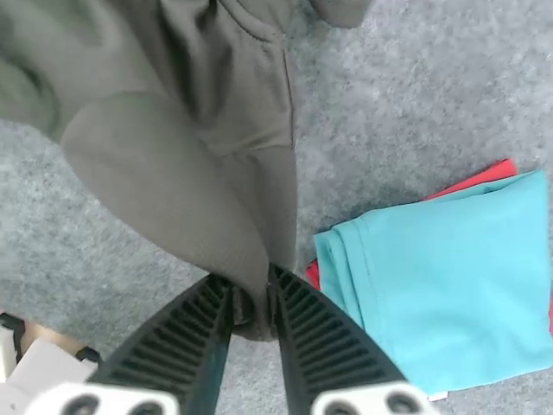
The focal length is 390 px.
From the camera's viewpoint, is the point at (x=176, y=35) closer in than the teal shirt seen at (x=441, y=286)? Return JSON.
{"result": true}
